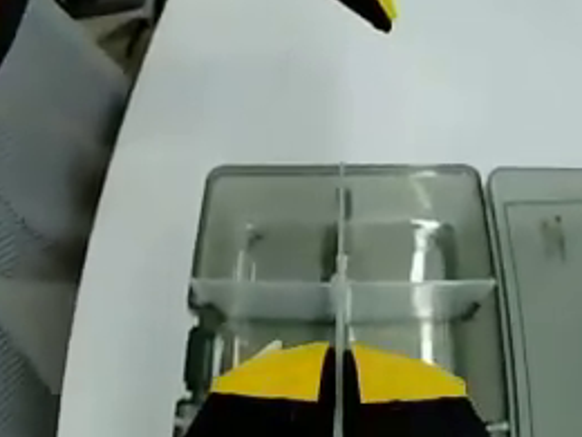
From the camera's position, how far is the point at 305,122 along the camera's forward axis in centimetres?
26.2

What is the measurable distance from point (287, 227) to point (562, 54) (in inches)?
8.43

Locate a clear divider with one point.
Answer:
(341, 261)

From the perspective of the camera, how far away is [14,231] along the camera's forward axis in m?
0.24

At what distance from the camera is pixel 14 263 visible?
0.772 ft

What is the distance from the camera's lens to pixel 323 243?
0.740ft

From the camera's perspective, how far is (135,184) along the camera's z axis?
0.839ft

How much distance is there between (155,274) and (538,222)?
0.594 ft

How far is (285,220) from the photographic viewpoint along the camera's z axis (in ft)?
0.75

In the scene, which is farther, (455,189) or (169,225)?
(169,225)

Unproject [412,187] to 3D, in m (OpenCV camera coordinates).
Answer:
(0.051, -0.013, 0.195)

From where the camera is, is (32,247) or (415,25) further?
(415,25)

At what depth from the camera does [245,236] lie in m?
0.23

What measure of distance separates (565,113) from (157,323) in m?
0.25

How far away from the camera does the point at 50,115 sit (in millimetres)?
253

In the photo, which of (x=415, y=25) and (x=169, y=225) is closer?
(x=169, y=225)

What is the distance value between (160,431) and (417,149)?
0.628 feet

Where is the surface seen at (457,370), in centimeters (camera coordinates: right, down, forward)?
(7.0, 6.8, 19.0)
